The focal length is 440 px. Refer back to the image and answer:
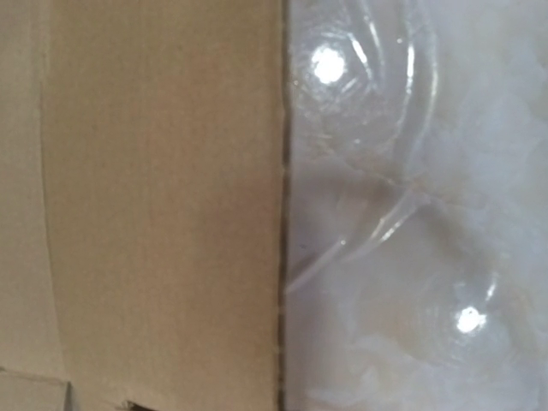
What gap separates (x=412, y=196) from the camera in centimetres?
14.5

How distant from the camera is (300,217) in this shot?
0.489 ft

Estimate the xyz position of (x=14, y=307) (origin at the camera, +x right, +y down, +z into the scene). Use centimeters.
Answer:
(-9.3, 3.7, 14.4)

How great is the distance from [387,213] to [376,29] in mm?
63

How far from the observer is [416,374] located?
0.500 ft

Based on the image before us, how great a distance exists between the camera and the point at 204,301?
5.19 inches

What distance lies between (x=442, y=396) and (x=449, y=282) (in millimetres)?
46

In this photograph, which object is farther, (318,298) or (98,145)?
(318,298)

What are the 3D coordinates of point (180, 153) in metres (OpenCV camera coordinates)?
(-0.026, -0.015, 0.126)

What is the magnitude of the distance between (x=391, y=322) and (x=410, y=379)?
0.082ft

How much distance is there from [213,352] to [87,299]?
4.5 centimetres

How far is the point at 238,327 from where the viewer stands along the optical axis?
0.134 m

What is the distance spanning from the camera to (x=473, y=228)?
0.476ft

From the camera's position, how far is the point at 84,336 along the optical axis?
0.139 m

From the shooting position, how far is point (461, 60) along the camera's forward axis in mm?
139

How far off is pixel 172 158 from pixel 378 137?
0.068m

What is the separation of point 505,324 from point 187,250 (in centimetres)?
11.8

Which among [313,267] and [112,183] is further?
[313,267]

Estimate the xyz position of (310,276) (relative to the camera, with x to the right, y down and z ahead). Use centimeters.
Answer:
(1.4, 2.5, 15.1)

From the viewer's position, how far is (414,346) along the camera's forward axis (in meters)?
0.151

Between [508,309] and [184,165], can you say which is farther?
[508,309]
